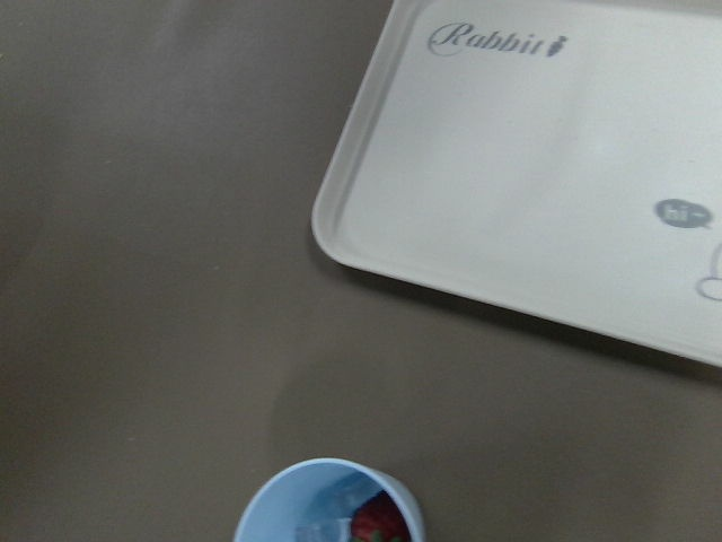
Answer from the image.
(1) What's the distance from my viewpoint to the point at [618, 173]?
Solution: 11.8 inches
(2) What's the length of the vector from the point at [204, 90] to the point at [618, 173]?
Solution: 11.4 inches
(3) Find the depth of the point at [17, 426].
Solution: 13.4 inches
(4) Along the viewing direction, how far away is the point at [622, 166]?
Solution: 11.8 inches
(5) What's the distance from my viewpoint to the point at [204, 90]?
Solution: 15.3 inches
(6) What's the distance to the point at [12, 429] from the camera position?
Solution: 13.4 inches
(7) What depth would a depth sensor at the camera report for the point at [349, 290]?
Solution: 12.4 inches
